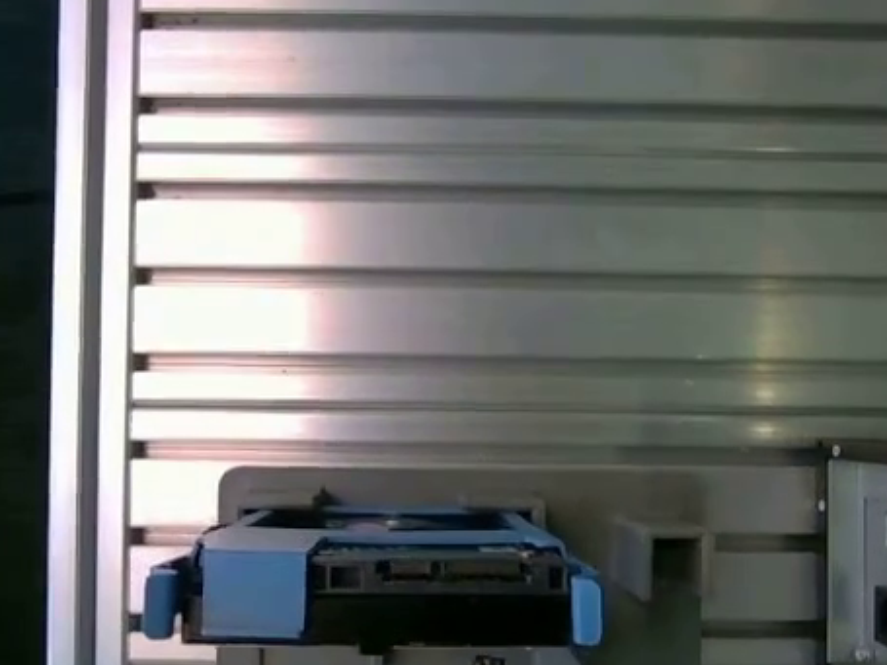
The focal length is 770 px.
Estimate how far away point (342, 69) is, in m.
0.355
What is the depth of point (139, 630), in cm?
35.3
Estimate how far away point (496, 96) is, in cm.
35.5
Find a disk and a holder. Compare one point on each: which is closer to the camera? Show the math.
Disk: at (373, 587), depth ≈ 19.8 cm
Holder: at (632, 556), depth ≈ 31.9 cm
Comparison: 19.8 < 31.9
Answer: disk
